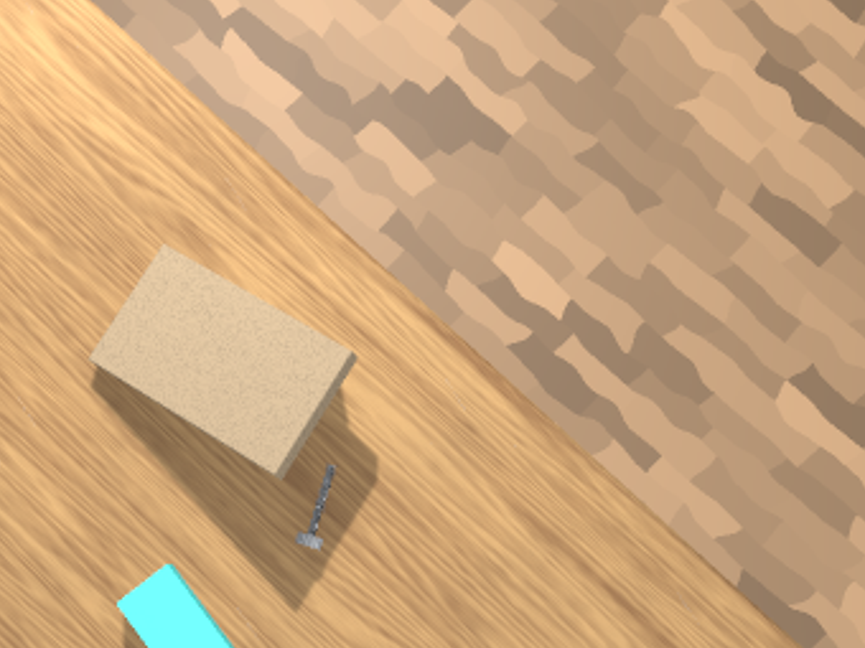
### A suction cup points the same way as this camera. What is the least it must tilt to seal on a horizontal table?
9 degrees

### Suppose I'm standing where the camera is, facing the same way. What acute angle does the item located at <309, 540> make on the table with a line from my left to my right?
73 degrees

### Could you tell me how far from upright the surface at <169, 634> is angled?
90 degrees

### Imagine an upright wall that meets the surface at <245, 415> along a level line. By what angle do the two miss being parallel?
72 degrees

